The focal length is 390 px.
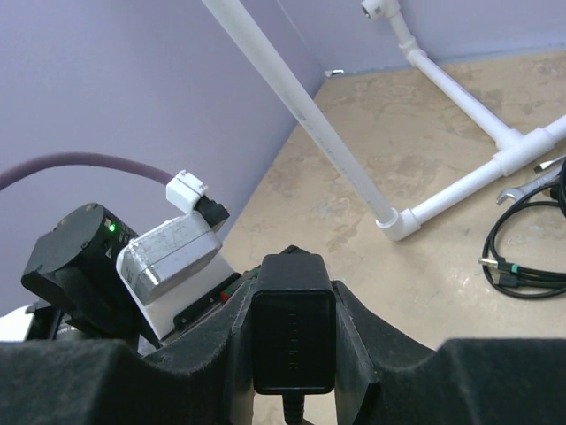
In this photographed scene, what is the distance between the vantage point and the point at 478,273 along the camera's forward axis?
45.4 cm

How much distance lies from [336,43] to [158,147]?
45.3 cm

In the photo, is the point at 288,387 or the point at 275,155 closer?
the point at 288,387

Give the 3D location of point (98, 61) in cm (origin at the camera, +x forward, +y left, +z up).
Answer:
(64.6, 30.3, 24.8)

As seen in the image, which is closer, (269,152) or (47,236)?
(47,236)

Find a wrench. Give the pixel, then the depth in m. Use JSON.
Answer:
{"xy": [527, 187], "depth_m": 0.466}

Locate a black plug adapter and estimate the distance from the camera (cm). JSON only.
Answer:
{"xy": [293, 336], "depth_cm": 11.8}

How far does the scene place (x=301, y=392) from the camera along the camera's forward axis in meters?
0.12

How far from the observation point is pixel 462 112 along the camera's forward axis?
24.05 inches

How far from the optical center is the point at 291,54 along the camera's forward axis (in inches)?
35.23

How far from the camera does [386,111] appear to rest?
0.73 meters

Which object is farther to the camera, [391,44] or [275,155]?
[275,155]

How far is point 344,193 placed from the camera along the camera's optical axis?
0.67 meters

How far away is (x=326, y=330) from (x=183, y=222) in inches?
4.14

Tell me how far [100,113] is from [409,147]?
20.58 inches

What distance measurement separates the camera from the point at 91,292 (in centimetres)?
24.6

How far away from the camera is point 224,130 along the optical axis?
2.652ft

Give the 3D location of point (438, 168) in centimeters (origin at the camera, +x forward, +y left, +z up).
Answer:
(57.6, -23.7, 6.7)

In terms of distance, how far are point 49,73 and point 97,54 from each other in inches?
3.18
